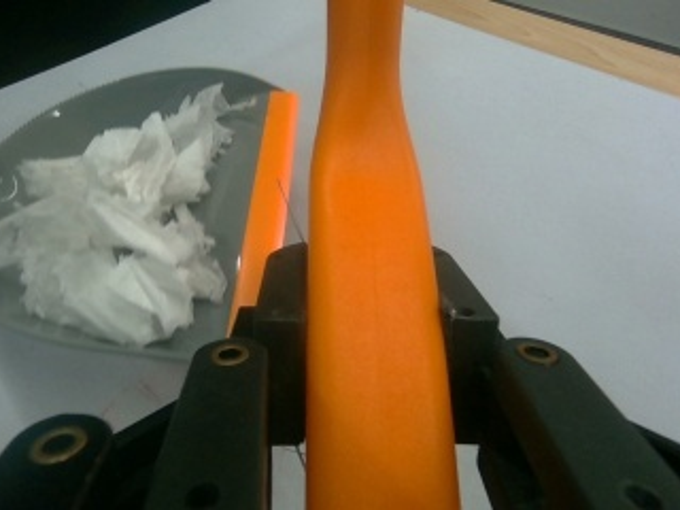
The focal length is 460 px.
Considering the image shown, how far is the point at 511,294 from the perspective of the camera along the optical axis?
0.805 feet

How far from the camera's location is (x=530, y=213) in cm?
28.0

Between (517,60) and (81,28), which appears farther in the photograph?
(81,28)

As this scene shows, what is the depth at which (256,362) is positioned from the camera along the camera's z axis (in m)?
0.070

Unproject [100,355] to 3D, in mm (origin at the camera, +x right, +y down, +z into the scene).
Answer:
(-123, 52, 230)

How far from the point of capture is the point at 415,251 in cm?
8.7

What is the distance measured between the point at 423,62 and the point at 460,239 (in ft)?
0.628

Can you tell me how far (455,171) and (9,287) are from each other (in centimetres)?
25.7

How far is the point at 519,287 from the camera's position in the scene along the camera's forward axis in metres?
0.247

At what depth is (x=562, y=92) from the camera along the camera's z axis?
1.161 feet

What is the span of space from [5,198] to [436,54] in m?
0.336

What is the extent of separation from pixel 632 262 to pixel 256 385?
10.00 inches

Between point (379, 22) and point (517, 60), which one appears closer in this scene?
point (379, 22)

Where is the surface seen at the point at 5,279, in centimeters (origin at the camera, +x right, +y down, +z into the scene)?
(-14.8, 1.1, 19.4)

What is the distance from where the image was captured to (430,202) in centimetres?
28.8

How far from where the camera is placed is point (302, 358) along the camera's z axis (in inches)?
3.12

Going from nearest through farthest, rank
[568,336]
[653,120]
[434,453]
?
1. [434,453]
2. [568,336]
3. [653,120]
